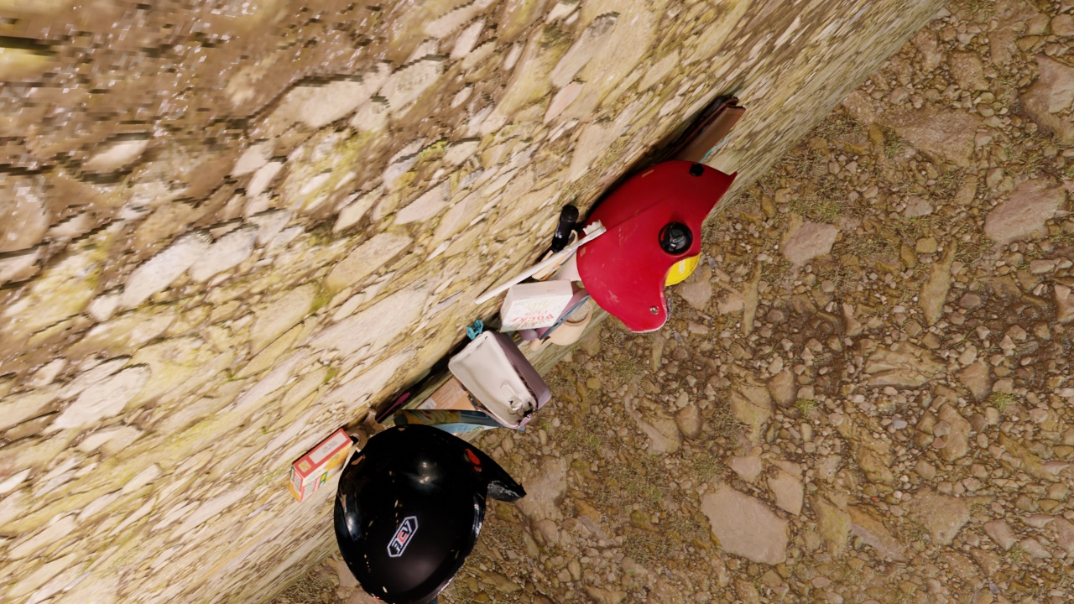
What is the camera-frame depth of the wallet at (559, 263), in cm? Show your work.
Opposite edges: (580, 234), (535, 280)
Physical span across the view ≈ 8.7 cm
Apparent span = √((580 - 535)² + (280 - 234)²) = 64 px
Focal length ≈ 770 px
Distance = focal length · physical span / apparent span = 770 · 8.7 / 64 = 104.7 cm
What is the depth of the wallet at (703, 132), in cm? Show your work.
Opposite edges: (735, 97), (675, 160)
Physical span across the view ≈ 11.8 cm
Apparent span = √((735 - 675)² + (160 - 97)²) = 87 px
Distance = focal length · physical span / apparent span = 770 · 11.8 / 87 = 104.4 cm
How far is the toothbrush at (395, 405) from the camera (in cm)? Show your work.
Opposite edges: (355, 432), (448, 361)
Physical span across the view ≈ 17.0 cm
Apparent span = √((448 - 355)² + (432 - 361)²) = 117 px
Distance = focal length · physical span / apparent span = 770 · 17.0 / 117 = 111.9 cm
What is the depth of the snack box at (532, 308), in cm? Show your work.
Opposite edges: (500, 309), (569, 302)
Physical span across the view ≈ 10.0 cm
Apparent span = √((569 - 500)² + (309 - 302)²) = 69 px
Distance = focal length · physical span / apparent span = 770 · 10.0 / 69 = 111.6 cm
